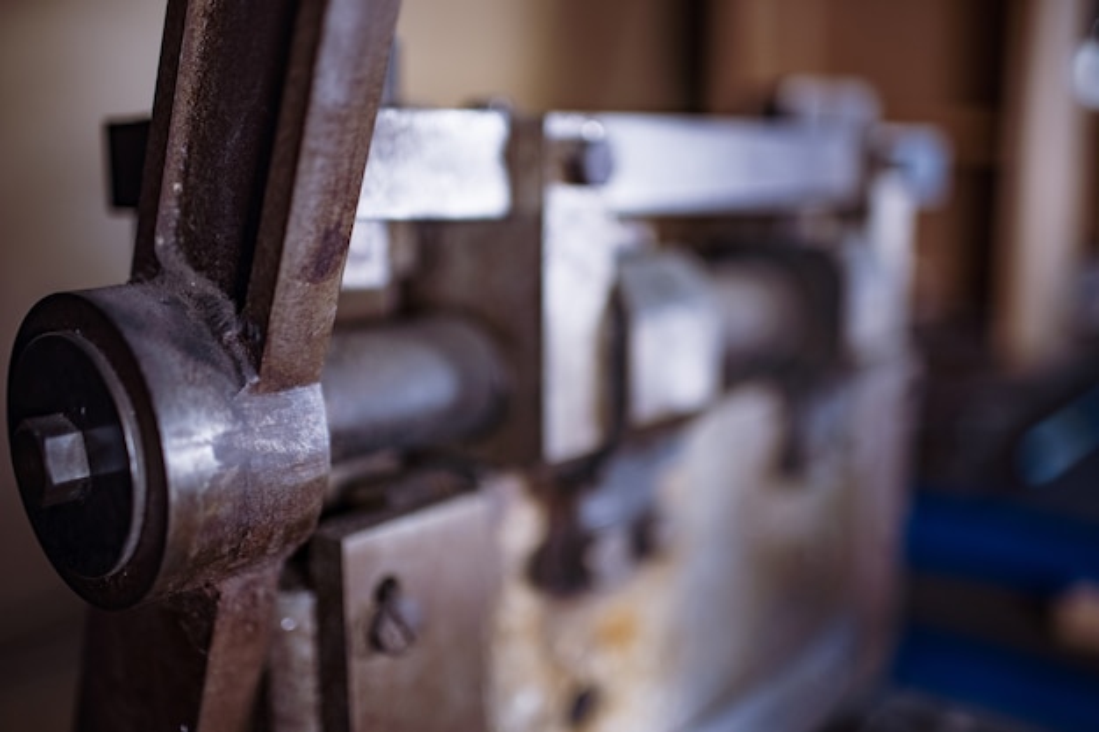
In reality, the horizontal metal bar at column 722, row 164 is three centimetres wide.
Along the camera's viewing axis, the bolt head at column 55, row 457 is thirty-six centimetres out.
In real life, the bolt head at column 55, row 457 is about two centimetres long.
